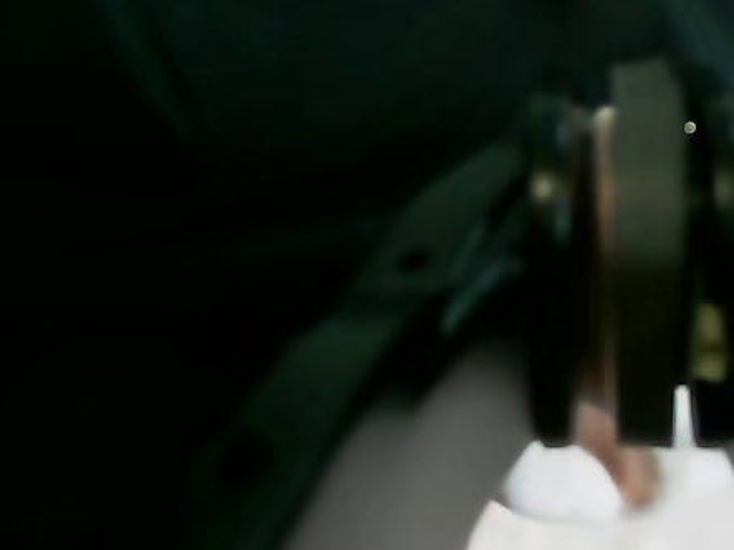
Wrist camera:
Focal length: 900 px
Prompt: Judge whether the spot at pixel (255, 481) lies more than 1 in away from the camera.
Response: yep

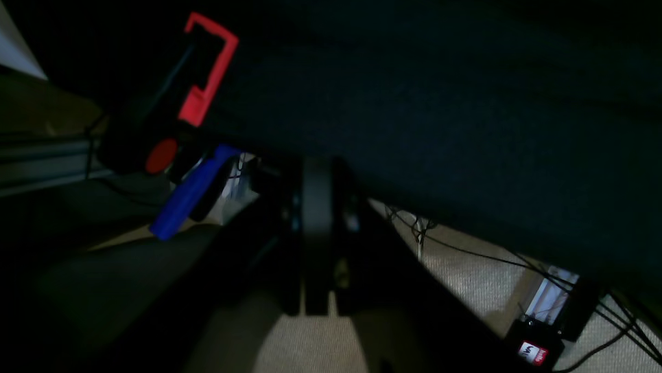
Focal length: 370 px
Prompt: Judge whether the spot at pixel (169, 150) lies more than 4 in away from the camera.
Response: yep

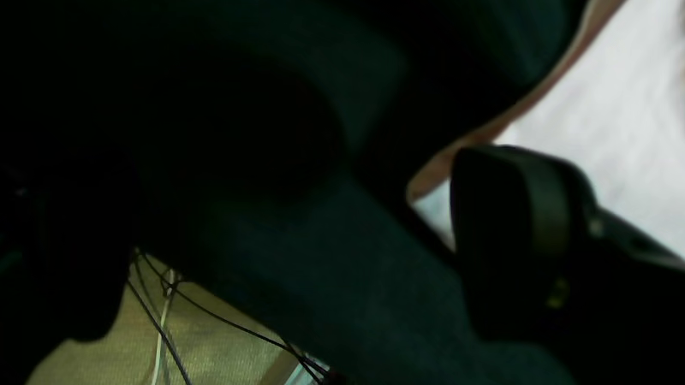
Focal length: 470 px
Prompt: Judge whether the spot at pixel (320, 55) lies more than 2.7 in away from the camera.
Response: yep

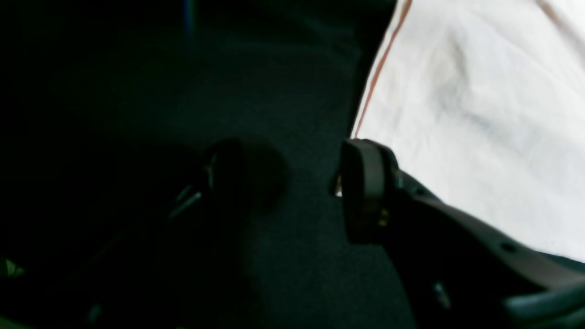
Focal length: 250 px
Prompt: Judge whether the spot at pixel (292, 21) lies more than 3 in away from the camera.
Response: yep

